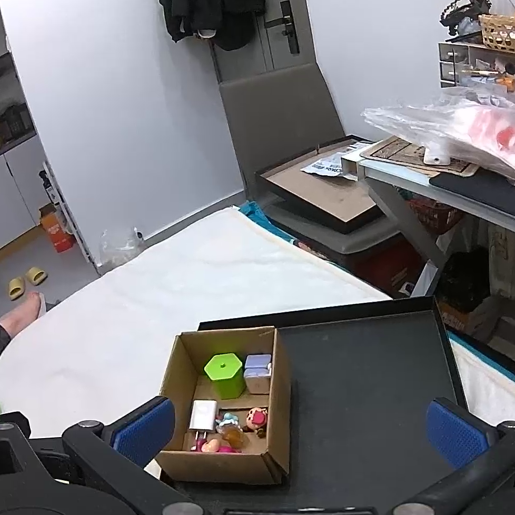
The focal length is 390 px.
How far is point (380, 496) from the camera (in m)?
0.422
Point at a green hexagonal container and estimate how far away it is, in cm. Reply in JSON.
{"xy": [225, 370], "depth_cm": 53.9}
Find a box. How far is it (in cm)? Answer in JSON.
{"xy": [263, 463], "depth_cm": 40.2}
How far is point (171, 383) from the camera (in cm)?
50.0
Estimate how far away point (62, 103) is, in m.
1.283
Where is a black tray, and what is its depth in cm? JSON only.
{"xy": [368, 365], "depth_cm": 57.1}
